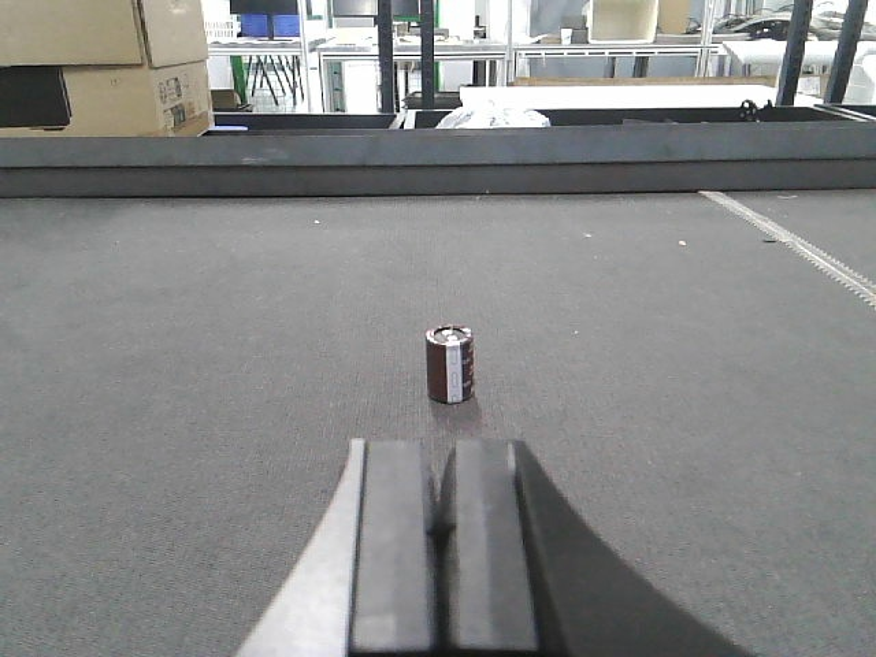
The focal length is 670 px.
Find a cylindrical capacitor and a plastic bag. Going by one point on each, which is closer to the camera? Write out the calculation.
Cylindrical capacitor: at (448, 342), depth ≈ 40.5 cm
Plastic bag: at (482, 117), depth ≈ 161.3 cm
Comparison: 40.5 < 161.3
Answer: cylindrical capacitor
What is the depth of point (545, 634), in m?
0.073
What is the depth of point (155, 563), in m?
0.299
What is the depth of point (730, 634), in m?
0.279
